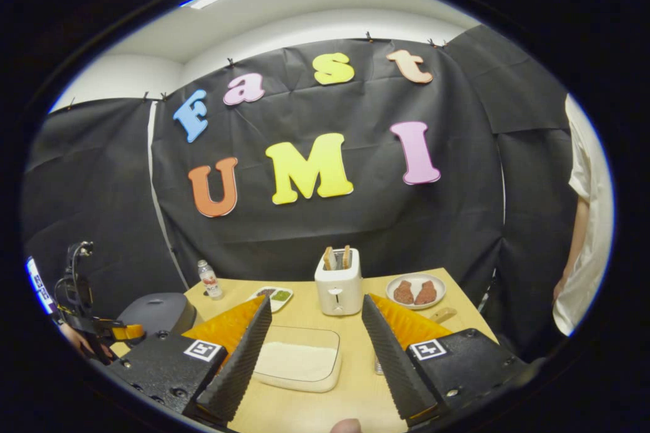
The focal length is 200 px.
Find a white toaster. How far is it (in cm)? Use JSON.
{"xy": [338, 282], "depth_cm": 50.4}
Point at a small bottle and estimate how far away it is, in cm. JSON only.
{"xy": [208, 278], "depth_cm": 66.1}
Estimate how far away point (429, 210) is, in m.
0.761
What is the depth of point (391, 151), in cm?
75.9
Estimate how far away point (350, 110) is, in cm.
76.8
